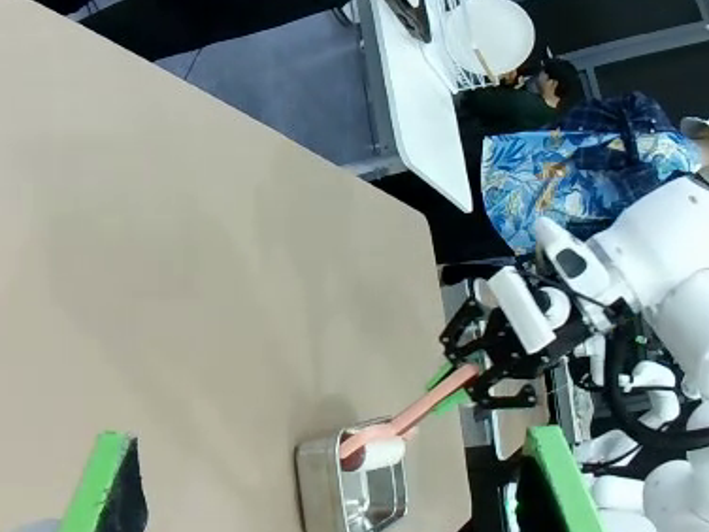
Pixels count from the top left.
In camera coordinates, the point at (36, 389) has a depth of 400 millimetres.
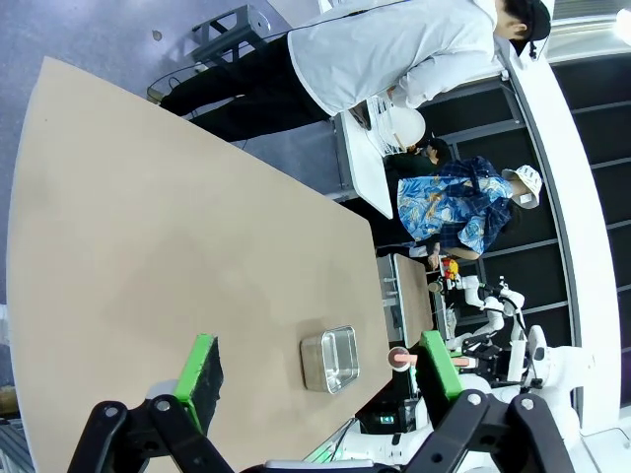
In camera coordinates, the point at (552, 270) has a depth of 3815 millimetres.
